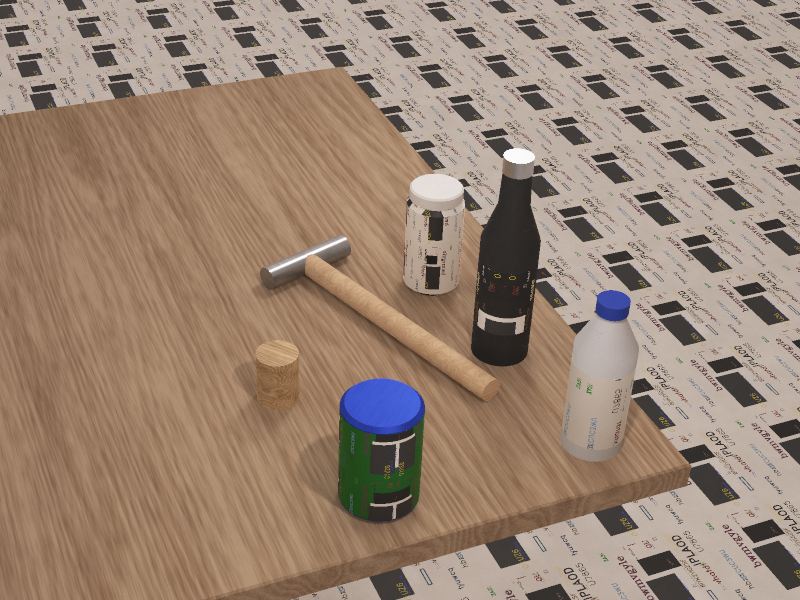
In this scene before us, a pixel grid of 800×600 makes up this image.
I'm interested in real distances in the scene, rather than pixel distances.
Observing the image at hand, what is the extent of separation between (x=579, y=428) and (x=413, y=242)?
0.309 m

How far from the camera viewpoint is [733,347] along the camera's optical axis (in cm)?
270.8

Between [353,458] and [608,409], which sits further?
[608,409]

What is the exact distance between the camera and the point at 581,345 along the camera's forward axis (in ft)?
3.881

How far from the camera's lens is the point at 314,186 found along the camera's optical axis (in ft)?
5.384

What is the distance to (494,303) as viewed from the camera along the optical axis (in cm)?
131.0

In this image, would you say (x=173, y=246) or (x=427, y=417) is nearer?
(x=427, y=417)

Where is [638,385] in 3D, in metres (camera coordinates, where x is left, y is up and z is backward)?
(-0.474, -0.170, -2.592)

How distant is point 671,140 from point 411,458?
249.7 cm

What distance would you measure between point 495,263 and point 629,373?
18.3 centimetres

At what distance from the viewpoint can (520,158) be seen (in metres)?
1.241

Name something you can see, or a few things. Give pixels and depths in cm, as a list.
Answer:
- hammer [376, 311]: 138.7 cm
- can [380, 449]: 110.7 cm

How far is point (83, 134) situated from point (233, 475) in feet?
2.307

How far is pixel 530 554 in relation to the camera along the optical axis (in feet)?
7.227

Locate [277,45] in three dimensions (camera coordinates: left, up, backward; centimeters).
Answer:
(36.2, 75.2, -385.4)

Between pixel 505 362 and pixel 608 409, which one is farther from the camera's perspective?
pixel 505 362

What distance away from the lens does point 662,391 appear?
257.9 centimetres

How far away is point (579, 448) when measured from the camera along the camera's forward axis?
1.233 metres
